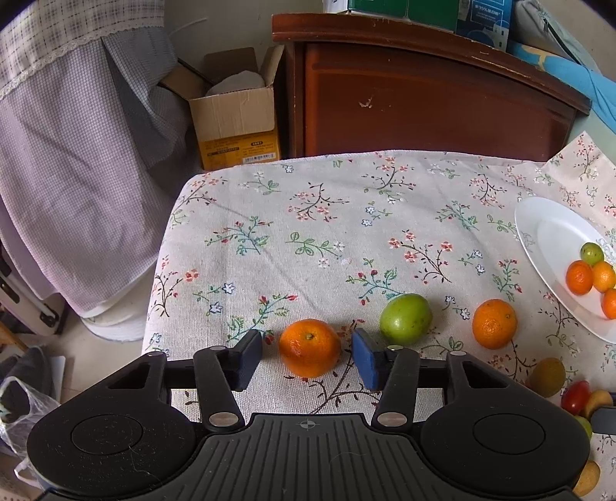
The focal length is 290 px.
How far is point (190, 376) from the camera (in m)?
0.09
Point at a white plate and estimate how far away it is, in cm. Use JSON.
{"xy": [553, 234], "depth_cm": 23.7}
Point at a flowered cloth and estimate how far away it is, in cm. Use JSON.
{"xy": [266, 247], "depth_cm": 22.1}
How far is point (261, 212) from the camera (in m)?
0.25
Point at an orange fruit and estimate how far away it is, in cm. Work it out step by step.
Location: (308, 345)
Opposite edges: (283, 363), (335, 332)
Span in the image = √((335 − 283)² + (363 − 332)²) = 61 px
True span ≈ 3.2 cm
Distance from the camera = focal length × true span ÷ span in the image = 290 × 3.2 ÷ 61 = 15.2 cm
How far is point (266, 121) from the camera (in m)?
0.38
